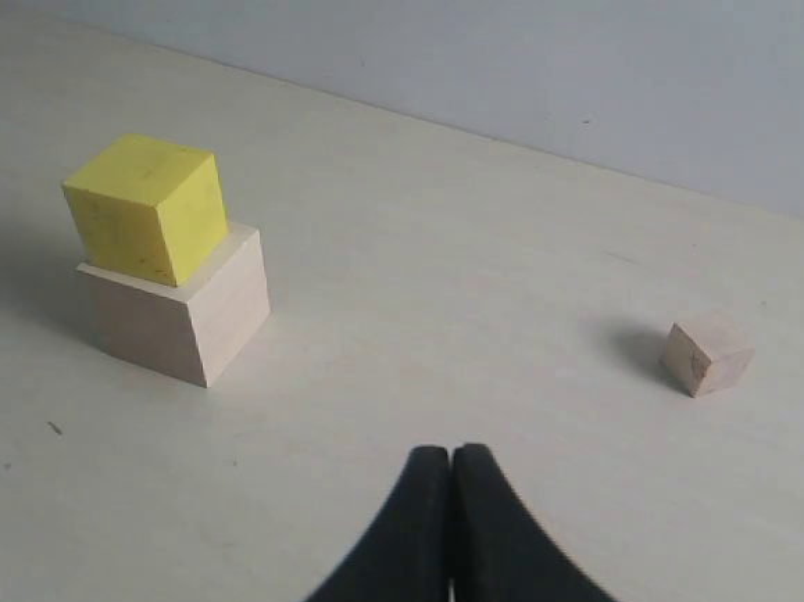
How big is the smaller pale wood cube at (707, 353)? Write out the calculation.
True size ≈ 6.0 cm
Opposite edges: (678, 321), (734, 383)
Size in pixels = √((734 − 678)² + (383 − 321)²) = 84 px
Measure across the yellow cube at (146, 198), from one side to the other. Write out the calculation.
True size ≈ 8.2 cm
Opposite edges: (130, 273), (160, 141)
Size in pixels = √((160 − 130)² + (273 − 141)²) = 135 px
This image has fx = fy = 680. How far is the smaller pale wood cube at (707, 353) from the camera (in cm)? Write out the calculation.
Depth = focal length × true size / size in pixels = 680 × 6.0 / 84 = 48.6 cm
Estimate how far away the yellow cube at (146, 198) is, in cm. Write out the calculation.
Depth = focal length × true size / size in pixels = 680 × 8.2 / 135 = 41.3 cm
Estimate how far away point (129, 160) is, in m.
0.405
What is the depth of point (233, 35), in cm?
79.2
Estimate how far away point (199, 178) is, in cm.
40.8
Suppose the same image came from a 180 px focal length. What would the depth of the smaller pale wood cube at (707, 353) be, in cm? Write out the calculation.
Depth = focal length × true size / size in pixels = 180 × 6.0 / 84 = 12.9 cm
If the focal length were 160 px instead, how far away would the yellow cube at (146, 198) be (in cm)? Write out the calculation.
Depth = focal length × true size / size in pixels = 160 × 8.2 / 135 = 9.7 cm
